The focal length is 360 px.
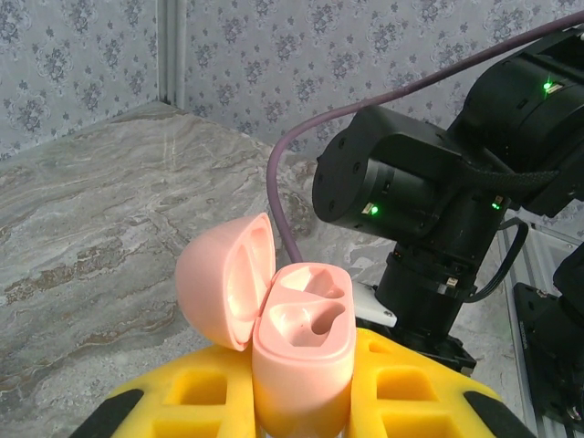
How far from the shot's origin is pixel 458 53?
1.842ft

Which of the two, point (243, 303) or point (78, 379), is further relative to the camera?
point (78, 379)

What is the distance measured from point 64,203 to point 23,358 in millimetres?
216

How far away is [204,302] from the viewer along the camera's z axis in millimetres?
66

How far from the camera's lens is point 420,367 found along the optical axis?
69 millimetres

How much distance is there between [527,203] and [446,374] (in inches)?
6.26

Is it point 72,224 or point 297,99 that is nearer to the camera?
point 72,224

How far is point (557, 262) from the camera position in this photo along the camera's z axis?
594mm

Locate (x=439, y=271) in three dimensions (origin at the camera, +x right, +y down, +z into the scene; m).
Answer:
(0.091, 0.032, 0.218)

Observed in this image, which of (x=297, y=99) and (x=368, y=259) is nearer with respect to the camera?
(x=368, y=259)

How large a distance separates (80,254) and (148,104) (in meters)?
0.434

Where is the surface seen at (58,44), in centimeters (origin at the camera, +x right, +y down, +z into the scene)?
(-34.8, -26.3, 53.2)

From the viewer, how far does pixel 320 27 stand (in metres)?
0.623

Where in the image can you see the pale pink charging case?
(305, 342)

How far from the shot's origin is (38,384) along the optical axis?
0.945 ft

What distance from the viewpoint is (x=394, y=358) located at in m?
0.073

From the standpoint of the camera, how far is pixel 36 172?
0.487 m

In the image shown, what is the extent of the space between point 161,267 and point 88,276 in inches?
2.92
